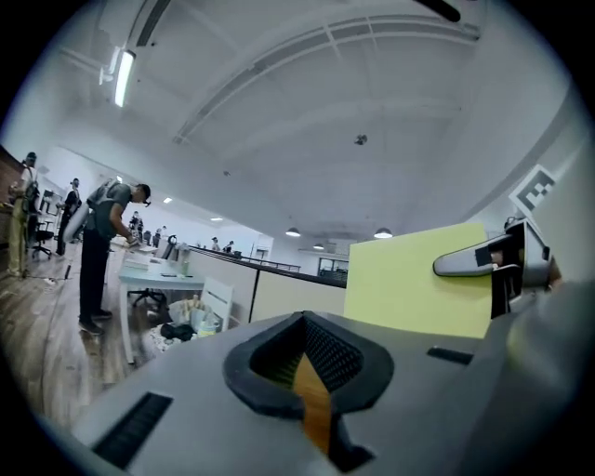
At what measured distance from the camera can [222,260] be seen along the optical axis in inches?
46.72

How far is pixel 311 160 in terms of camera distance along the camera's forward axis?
3.050m

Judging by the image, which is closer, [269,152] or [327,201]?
[269,152]

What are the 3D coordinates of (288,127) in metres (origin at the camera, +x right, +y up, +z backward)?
(-0.211, 2.176, -2.242)

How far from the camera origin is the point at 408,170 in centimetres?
252.1

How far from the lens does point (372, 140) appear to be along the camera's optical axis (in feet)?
7.068

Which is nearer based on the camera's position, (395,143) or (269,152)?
(395,143)

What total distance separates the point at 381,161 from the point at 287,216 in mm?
4511

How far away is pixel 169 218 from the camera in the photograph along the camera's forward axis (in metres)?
3.692

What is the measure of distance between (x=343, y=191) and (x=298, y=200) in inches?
66.17

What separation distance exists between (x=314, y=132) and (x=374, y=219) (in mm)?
4133

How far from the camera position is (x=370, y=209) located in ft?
14.921

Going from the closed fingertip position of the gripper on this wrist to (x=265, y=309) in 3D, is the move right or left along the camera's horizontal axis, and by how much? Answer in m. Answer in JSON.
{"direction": "left", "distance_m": 0.241}

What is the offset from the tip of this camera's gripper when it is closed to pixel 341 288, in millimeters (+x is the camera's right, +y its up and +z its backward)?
(220, -203, -615)

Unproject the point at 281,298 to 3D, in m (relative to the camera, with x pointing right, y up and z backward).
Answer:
(-0.118, -0.366, -0.856)

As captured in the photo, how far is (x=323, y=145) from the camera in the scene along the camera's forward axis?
2.554m

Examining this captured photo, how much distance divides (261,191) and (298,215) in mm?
2081

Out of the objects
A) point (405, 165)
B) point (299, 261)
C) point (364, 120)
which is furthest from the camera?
point (299, 261)

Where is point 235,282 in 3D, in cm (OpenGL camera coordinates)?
(-51.9, -32.9, -105.7)

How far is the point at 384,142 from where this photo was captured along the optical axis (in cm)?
210.8

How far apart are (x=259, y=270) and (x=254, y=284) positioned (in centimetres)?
11.8

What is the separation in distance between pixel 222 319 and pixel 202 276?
2.229 feet

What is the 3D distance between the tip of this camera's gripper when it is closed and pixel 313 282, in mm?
714

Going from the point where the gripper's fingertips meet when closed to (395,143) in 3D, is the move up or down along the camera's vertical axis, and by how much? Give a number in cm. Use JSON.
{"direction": "up", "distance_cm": 191.9}

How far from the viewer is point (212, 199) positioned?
11.729 feet

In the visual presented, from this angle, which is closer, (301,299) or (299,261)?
(301,299)

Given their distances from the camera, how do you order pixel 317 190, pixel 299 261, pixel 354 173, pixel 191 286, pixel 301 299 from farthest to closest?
pixel 299 261 → pixel 317 190 → pixel 354 173 → pixel 191 286 → pixel 301 299
